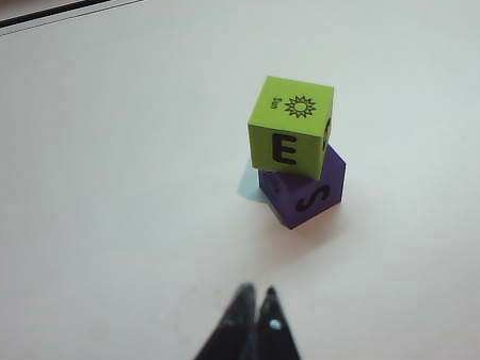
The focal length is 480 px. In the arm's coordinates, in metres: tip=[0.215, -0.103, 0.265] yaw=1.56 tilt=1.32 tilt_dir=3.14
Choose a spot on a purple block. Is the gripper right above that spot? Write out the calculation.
Purple block: pixel (299, 198)
Going straight down, the gripper lands: below the image
Error right in the image ~ -0.002 m
Error up in the image ~ 0.173 m
Image right, in the arm's axes = (cos(yaw), sin(yaw)) = (cos(1.56), sin(1.56)) = (0.011, 1.000)
Image up, in the arm's axes = (-sin(yaw), cos(yaw)) = (-1.000, 0.011)
Move = error right * image right + error up * image up = -0.002 * (0.011, 1.000) + 0.173 * (-1.000, 0.011) = (-0.173, 0.000) m
New position = tip + move = (0.215, -0.103) + (-0.173, 0.000) = (0.042, -0.103) m
Length of the move = sqrt((-0.173)**2 + 0.000**2) = 0.173 m
Lined up (within 0.02 m)? 0.173 >= 0.02, so no
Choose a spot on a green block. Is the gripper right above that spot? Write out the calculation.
Green block: pixel (289, 126)
Going straight down, the gripper lands: below the image
Error right in the image ~ -0.007 m
Error up in the image ~ 0.186 m
Image right, in the arm's axes = (cos(yaw), sin(yaw)) = (cos(1.56), sin(1.56)) = (0.011, 1.000)
Image up, in the arm's axes = (-sin(yaw), cos(yaw)) = (-1.000, 0.011)
Move = error right * image right + error up * image up = -0.007 * (0.011, 1.000) + 0.186 * (-1.000, 0.011) = (-0.186, -0.005) m
New position = tip + move = (0.215, -0.103) + (-0.186, -0.005) = (0.029, -0.108) m
Length of the move = sqrt((-0.186)**2 + (-0.005)**2) = 0.186 m
Lined up (within 0.02 m)? 0.186 >= 0.02, so no
